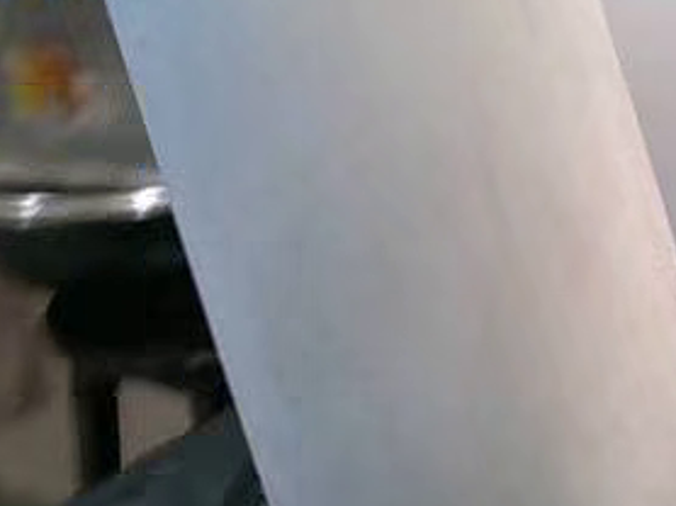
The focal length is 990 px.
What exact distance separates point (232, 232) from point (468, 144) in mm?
15

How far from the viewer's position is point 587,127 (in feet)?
0.201

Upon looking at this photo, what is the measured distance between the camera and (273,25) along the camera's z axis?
60mm

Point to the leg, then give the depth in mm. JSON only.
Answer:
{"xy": [407, 261], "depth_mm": 57}

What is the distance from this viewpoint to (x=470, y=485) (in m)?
0.057

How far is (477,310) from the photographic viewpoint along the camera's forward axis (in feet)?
0.188

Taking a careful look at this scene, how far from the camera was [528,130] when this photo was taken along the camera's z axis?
5.9 cm

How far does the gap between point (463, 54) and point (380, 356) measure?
0.018 metres

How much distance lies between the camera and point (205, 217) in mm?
63

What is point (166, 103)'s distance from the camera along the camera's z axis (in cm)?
6.4

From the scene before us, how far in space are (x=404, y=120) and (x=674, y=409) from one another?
0.025m

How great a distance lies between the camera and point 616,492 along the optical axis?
0.058m

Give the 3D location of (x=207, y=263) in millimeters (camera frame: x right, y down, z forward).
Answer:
(-8, 1, 64)

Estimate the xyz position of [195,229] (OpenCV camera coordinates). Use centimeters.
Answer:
(-0.9, -0.1, 6.4)
